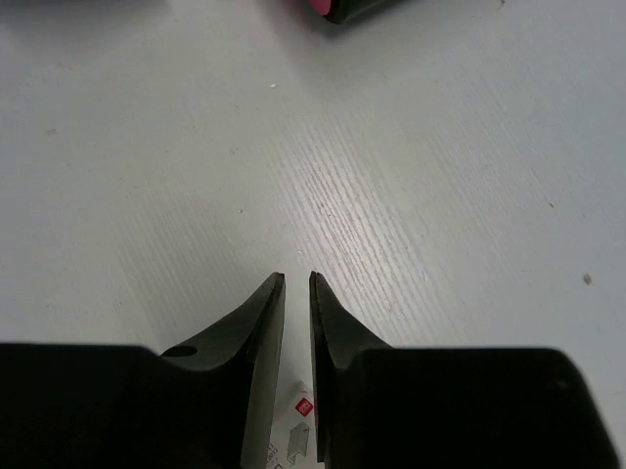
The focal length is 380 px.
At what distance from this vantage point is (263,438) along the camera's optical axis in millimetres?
93

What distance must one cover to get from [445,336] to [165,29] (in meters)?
0.284

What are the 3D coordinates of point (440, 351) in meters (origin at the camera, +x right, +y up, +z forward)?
(0.011, -0.010, 0.034)

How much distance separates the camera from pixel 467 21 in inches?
10.80

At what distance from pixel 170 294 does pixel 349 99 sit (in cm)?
17.8

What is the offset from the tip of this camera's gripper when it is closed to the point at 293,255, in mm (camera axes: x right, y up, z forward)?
(-6, 7, 102)

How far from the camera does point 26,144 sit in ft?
0.833

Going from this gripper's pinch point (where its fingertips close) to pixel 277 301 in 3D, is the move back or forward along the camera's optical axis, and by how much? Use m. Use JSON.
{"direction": "back", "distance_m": 0.028}

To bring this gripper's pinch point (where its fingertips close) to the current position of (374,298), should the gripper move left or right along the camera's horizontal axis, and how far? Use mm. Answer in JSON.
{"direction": "right", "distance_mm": 46}

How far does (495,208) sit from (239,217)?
0.173 meters

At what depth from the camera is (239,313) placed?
100mm

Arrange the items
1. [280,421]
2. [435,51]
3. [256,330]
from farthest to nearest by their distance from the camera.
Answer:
1. [435,51]
2. [280,421]
3. [256,330]

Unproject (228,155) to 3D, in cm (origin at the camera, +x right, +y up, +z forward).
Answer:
(-5.7, 5.7, 25.7)

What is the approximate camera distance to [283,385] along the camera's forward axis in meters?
0.243

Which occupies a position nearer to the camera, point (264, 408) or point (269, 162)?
point (264, 408)

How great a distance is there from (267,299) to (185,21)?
0.799 feet

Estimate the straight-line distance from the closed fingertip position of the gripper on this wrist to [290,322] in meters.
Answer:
0.105

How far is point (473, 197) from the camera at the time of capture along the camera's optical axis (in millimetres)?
260

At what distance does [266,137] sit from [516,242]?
0.184m

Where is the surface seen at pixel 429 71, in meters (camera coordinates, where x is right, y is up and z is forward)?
(0.082, 0.119, 0.269)

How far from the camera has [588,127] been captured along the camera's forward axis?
0.269 meters

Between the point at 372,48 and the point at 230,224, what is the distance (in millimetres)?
159

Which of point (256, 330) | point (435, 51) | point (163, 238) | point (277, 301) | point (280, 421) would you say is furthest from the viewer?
point (435, 51)

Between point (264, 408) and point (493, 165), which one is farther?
point (493, 165)

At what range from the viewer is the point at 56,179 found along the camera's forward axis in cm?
25.2

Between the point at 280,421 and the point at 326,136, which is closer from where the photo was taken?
the point at 280,421

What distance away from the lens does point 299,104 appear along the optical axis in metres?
0.263
